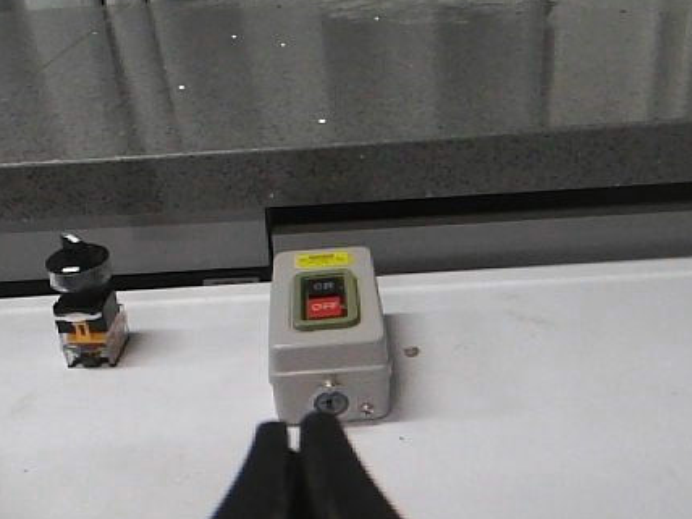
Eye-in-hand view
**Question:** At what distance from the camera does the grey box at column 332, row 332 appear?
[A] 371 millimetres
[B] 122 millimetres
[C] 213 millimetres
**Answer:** A

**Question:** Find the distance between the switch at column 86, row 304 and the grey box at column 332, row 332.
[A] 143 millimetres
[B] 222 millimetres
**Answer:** A

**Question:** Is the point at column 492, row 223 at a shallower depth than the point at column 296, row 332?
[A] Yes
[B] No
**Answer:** B

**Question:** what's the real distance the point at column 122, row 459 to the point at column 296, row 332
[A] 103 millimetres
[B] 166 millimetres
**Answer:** A

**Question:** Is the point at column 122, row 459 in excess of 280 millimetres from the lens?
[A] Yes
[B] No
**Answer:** A

